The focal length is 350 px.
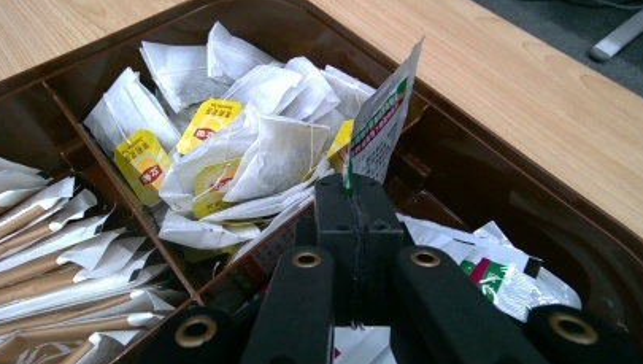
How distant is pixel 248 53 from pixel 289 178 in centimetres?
8.9

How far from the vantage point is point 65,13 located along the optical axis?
26.3 centimetres

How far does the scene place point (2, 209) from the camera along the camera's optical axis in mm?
143

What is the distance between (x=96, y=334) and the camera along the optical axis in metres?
0.107

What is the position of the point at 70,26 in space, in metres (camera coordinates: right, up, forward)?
(-0.190, 0.118, 0.256)

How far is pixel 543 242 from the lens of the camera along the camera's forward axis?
0.150 metres

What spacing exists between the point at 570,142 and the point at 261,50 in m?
0.206

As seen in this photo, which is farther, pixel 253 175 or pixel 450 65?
pixel 450 65

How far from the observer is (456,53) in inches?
10.29

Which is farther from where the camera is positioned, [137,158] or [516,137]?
[516,137]

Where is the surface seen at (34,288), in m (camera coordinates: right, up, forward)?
(-0.101, -0.038, 0.120)

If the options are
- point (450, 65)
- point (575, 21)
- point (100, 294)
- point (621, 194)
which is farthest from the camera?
point (575, 21)

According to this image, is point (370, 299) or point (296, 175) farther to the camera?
point (296, 175)

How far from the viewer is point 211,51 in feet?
0.603

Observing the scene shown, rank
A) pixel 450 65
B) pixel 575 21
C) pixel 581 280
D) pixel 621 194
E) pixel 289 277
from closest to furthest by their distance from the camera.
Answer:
1. pixel 289 277
2. pixel 581 280
3. pixel 621 194
4. pixel 450 65
5. pixel 575 21

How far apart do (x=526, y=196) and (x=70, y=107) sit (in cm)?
21.3

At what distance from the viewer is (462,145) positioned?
154mm

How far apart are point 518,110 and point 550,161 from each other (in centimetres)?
4.2

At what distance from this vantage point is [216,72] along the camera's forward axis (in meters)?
0.179

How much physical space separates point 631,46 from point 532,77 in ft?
4.847

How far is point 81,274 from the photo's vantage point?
12.5cm

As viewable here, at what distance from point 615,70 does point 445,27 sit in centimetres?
134.4

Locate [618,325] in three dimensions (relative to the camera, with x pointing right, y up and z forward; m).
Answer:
(0.116, -0.056, 0.136)
